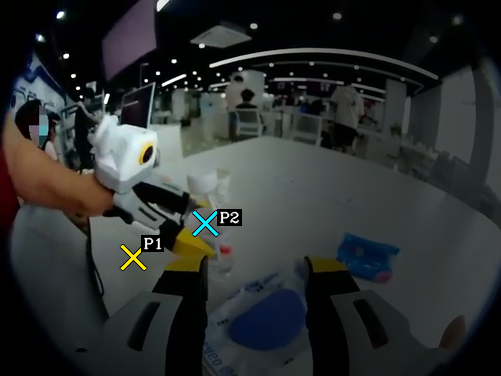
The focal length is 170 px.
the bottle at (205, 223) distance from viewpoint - 0.173m
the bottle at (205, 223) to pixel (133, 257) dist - 0.216m
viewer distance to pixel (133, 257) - 0.237m
